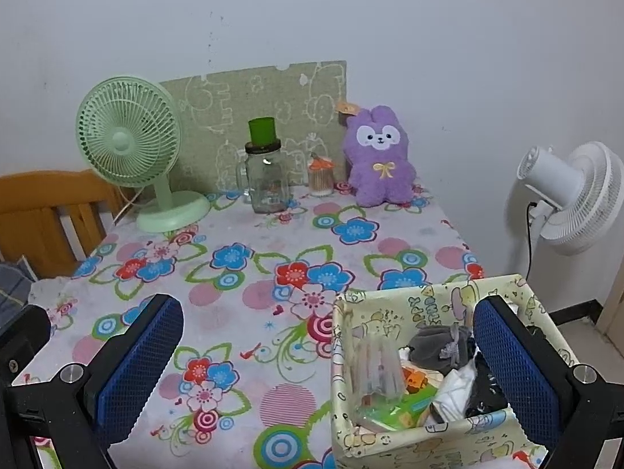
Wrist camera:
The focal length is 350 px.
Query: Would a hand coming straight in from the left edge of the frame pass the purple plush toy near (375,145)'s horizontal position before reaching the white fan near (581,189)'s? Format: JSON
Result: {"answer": "yes"}
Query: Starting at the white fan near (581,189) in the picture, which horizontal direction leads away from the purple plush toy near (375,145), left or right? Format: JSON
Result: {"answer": "right"}
